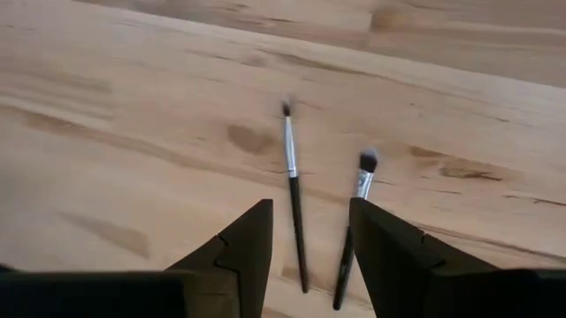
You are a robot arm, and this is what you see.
Q: Treating the picture as a map oriented with south at the top, which is further south: the dark handle seen at (x=347, y=260) or the brush handle seen at (x=294, y=180)?
1: the dark handle
2: the brush handle
A: 2
Q: If rows were numbered upward starting from the bottom edge, which of the dark handle seen at (x=347, y=260) or the brush handle seen at (x=294, y=180) would be in a higher-numbered row?
1: the brush handle
2: the dark handle
A: 1
